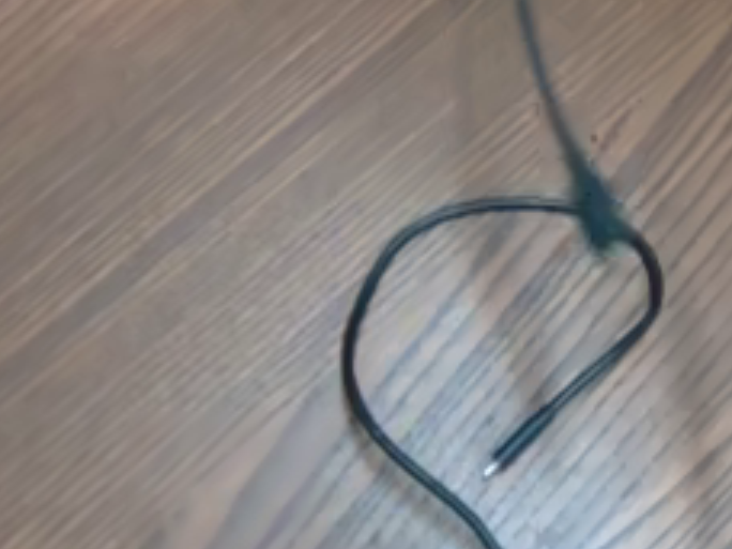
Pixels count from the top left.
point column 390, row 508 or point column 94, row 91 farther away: point column 94, row 91
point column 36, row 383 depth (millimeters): 432
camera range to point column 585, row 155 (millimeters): 448
